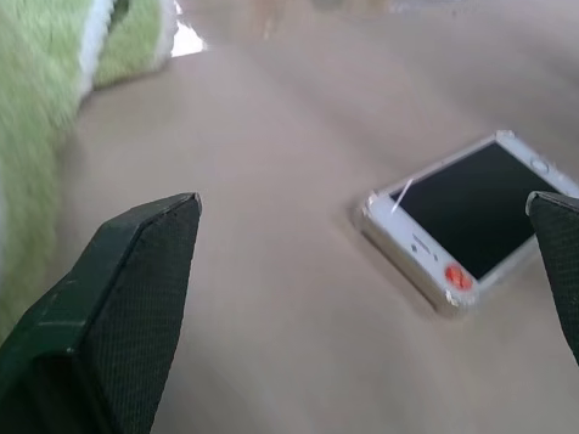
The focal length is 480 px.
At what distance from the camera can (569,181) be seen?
22.4 cm

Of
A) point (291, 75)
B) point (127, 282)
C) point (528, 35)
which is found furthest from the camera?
point (528, 35)

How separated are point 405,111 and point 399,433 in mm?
163

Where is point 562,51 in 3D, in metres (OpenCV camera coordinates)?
(0.208, -0.126, 0.342)

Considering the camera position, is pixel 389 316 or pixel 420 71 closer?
pixel 389 316

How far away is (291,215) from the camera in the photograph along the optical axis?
0.620 ft

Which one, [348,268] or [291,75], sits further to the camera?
[291,75]

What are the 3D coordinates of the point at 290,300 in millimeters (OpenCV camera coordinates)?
(0, 28, 164)

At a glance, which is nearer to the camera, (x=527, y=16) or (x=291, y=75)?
(x=291, y=75)

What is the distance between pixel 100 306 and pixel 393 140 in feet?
0.621

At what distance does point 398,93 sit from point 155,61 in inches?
5.01

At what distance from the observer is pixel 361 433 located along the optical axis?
5.42 inches

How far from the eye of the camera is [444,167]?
8.33 inches

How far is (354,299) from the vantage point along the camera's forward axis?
17.0cm

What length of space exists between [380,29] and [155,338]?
279mm

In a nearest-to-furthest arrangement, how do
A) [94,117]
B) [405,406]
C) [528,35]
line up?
1. [405,406]
2. [94,117]
3. [528,35]

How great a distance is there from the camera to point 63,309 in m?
0.063

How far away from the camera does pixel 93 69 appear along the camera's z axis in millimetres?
191

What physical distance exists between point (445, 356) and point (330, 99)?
0.455 feet

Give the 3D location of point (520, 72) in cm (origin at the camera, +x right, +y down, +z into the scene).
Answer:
(15.4, -9.7, 30.4)

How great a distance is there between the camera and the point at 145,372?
7.7cm

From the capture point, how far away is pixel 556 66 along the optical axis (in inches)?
12.74

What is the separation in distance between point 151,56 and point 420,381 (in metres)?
0.171
